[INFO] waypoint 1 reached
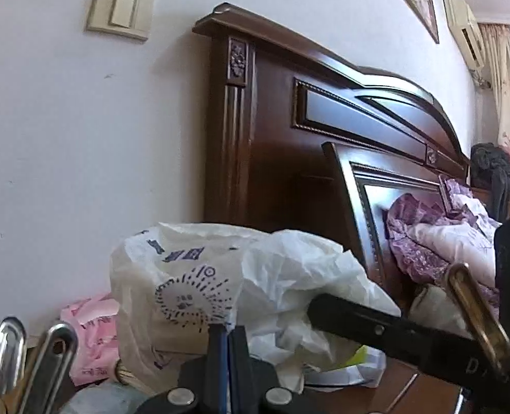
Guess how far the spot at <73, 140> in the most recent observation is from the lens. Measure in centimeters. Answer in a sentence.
The spot at <73, 140> in the most recent observation lies at roughly 32.6 cm from the camera.
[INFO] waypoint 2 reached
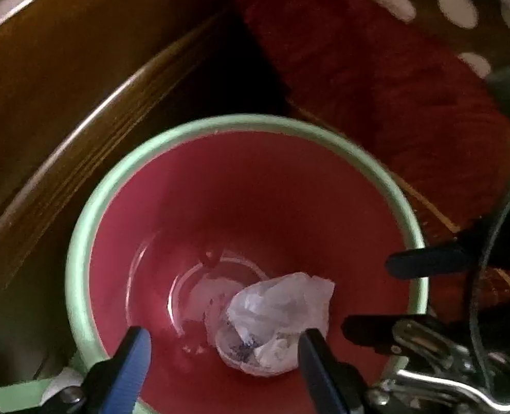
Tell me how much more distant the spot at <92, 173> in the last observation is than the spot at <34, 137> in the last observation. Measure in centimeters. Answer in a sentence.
How much farther the spot at <92, 173> in the last observation is than the spot at <34, 137> in the last observation from the camera: 6.9 cm.
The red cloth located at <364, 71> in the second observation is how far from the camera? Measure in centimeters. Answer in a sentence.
The camera is separated from the red cloth located at <364, 71> in the second observation by 24.2 cm.
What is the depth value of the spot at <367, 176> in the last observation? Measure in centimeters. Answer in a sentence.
From the lens, the spot at <367, 176> in the last observation is about 24.7 cm away.
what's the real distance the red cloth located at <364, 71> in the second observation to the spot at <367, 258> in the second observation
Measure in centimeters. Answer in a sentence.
The distance of the red cloth located at <364, 71> in the second observation from the spot at <367, 258> in the second observation is about 16.1 cm.
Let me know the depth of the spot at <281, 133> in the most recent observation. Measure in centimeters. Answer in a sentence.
The camera sees the spot at <281, 133> in the most recent observation at a depth of 25.9 cm.
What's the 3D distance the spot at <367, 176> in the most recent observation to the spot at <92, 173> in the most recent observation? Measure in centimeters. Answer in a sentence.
Measured in 3D, the distance from the spot at <367, 176> in the most recent observation to the spot at <92, 173> in the most recent observation is 21.4 cm.
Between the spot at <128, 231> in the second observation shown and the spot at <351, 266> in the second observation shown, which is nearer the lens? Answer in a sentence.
Of the spot at <351, 266> in the second observation shown and the spot at <128, 231> in the second observation shown, the one in front from the camera's view is the spot at <128, 231> in the second observation shown.
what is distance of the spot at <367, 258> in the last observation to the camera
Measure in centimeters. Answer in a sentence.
The depth of the spot at <367, 258> in the last observation is 25.9 cm.
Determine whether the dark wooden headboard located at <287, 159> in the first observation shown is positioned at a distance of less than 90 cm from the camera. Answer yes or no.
yes
